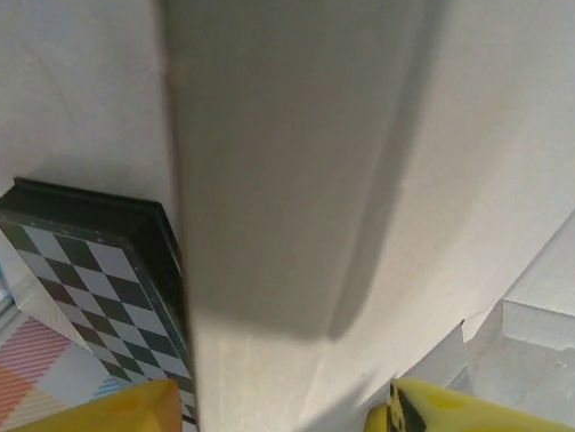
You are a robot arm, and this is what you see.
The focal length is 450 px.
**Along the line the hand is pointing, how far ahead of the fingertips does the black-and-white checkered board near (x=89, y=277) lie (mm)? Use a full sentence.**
Ignoring sideways offset, the black-and-white checkered board near (x=89, y=277) is ahead of the fingertips along the approach axis by 285 millimetres.

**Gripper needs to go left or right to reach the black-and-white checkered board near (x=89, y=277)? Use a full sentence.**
To grasp the black-and-white checkered board near (x=89, y=277), the jaws have to slide left.

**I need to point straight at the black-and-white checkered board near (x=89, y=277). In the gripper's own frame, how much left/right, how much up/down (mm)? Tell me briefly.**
Go 175 millimetres left and 148 millimetres down.

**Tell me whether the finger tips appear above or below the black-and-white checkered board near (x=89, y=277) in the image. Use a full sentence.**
The finger tips appear below the black-and-white checkered board near (x=89, y=277) in the image.

